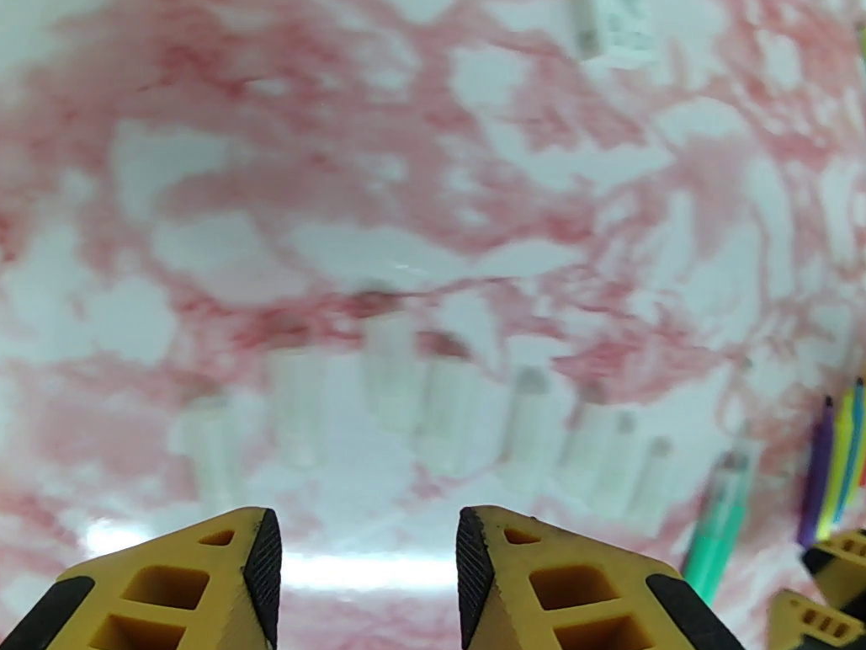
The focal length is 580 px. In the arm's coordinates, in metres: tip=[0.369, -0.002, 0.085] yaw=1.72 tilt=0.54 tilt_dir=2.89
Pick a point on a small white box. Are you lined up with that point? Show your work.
Small white box: at (612, 15)
Spot straight below the gripper: (275, 404)
Gap right in the picture: about 0.122 m
Gap up in the picture: about 0.137 m
Picture right, in the arm's axes = (cos(yaw), sin(yaw)) = (cos(1.72), sin(1.72)) = (-0.149, 0.989)
Picture up, in the arm's axes = (-sin(yaw), cos(yaw)) = (-0.989, -0.149)
Move = gap right * picture right + gap up * picture up = 0.122 * (-0.149, 0.989) + 0.137 * (-0.989, -0.149) = (-0.154, 0.100) m
New position = tip + move = (0.369, -0.002) + (-0.154, 0.100) = (0.215, 0.098) m
Length of the move = sqrt((-0.154)^2 + 0.100^2) = 0.184 m
Lined up (within 0.02 m)? 0.184 >= 0.02, so no
